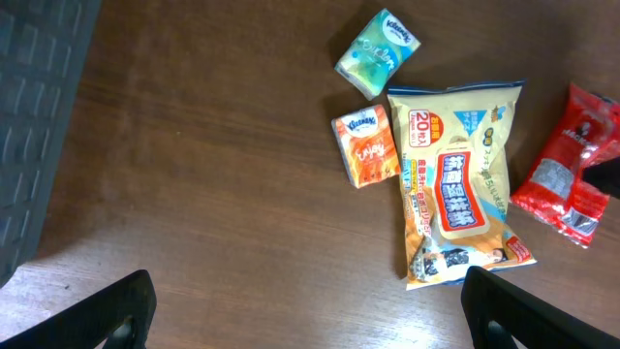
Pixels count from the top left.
> If the gripper's fingertips are the origin and the axes are the camera's (x right, y down, z forward), what are the packet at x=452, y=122's coordinates in cm?
(14.5, -8.7, 22.4)
> From the spot where the gripper fingertips meet, where is the orange pack? I want three numbers in cm, along the camera axes x right, y down, z forward.
(5.1, -7.6, 21.6)
